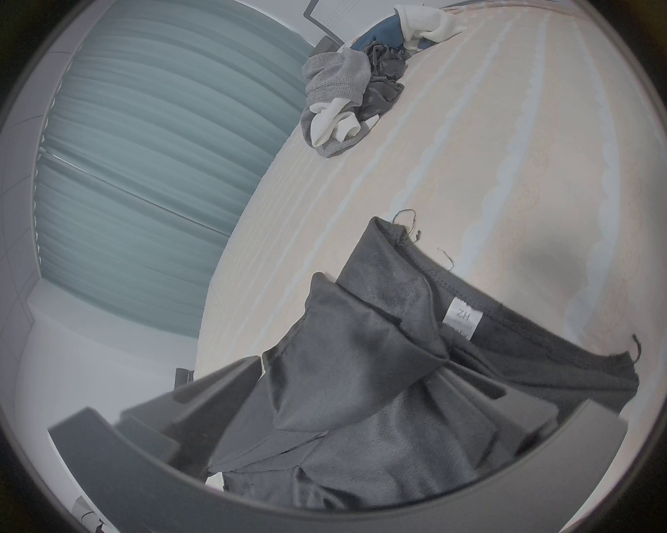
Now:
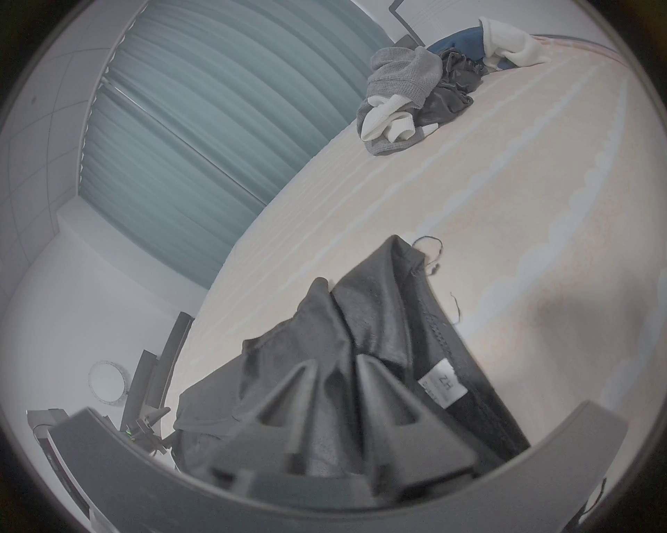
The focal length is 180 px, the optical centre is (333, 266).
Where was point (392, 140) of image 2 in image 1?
[341, 139]
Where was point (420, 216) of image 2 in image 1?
[389, 197]
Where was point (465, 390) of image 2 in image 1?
[481, 314]
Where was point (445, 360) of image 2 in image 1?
[456, 298]
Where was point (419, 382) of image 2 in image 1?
[444, 322]
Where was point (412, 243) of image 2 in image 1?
[391, 219]
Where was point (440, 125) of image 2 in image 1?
[380, 115]
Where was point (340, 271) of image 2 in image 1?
[336, 267]
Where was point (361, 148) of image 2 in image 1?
[312, 154]
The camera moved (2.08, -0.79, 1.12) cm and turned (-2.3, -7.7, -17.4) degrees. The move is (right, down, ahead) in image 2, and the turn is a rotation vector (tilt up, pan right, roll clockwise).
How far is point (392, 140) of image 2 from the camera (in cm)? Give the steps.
Same point in image 1: (341, 139)
Lens distortion: too large to triangulate
Depth ≈ 22.6 cm
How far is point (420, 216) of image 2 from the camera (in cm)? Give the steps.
Same point in image 1: (389, 197)
Lens distortion: too large to triangulate
Depth ≈ 14.0 cm
